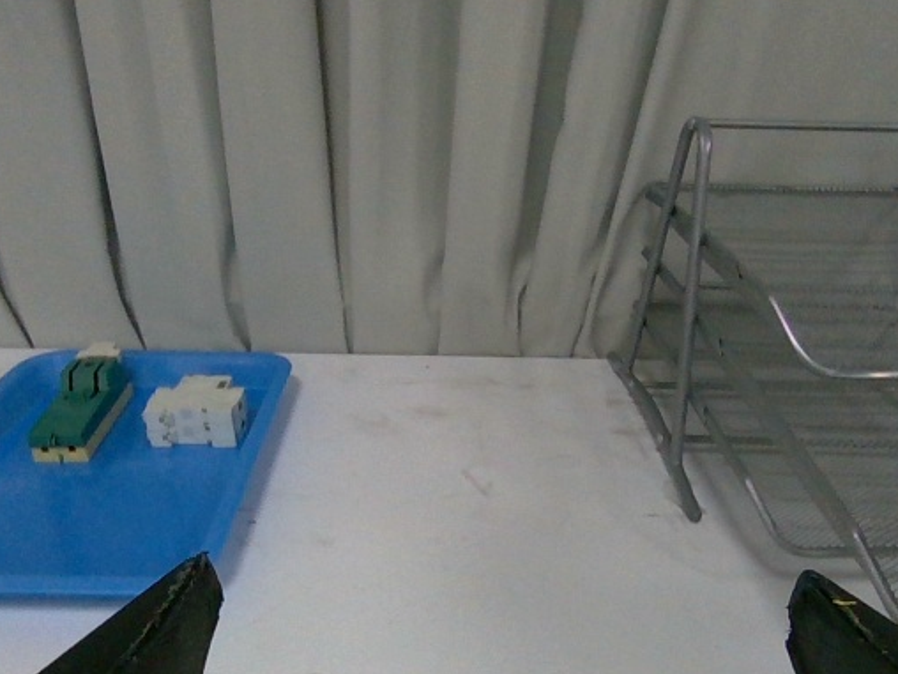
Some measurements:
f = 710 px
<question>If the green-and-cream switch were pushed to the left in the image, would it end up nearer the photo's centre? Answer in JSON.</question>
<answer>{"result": "no"}</answer>
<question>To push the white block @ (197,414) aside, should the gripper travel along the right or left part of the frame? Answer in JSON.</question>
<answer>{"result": "left"}</answer>
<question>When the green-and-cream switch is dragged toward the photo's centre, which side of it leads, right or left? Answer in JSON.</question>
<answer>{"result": "right"}</answer>
